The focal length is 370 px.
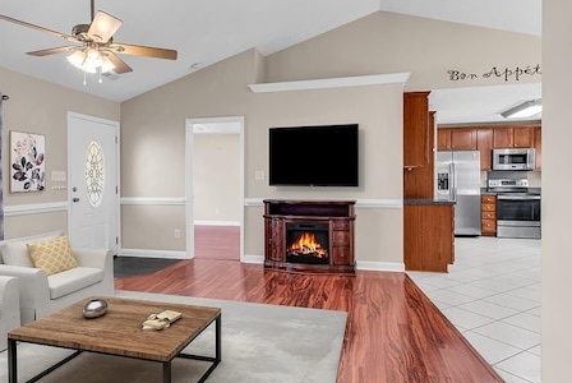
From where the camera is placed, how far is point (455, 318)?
350cm

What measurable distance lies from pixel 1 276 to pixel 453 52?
19.7 ft

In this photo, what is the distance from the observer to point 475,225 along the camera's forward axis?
322 inches

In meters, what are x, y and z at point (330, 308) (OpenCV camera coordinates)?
(0.42, 1.14, 3.70)

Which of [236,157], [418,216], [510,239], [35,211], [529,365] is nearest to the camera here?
[529,365]

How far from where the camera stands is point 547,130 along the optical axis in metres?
1.93

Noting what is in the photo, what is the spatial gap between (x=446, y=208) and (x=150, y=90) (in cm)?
472

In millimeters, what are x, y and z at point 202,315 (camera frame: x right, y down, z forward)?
(-552, 812, 2438)

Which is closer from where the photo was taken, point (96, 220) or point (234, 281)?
point (234, 281)

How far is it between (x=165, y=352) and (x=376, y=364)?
1458 mm

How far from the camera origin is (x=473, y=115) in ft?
24.6

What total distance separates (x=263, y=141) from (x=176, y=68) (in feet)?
5.40

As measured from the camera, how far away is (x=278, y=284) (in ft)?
14.9

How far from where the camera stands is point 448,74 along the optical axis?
5554 millimetres

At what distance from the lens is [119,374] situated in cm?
235

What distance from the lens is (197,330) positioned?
2.23 meters

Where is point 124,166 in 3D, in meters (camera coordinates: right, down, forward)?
(-2.66, -0.41, 5.99)

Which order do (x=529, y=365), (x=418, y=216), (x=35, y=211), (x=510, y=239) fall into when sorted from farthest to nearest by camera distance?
1. (x=510, y=239)
2. (x=418, y=216)
3. (x=35, y=211)
4. (x=529, y=365)

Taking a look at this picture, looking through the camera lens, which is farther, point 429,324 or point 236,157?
point 236,157

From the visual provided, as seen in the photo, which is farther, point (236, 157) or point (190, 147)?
point (236, 157)

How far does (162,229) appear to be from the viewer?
5.93 meters

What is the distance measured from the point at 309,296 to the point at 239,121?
2.85 m

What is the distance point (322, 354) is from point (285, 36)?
4425mm
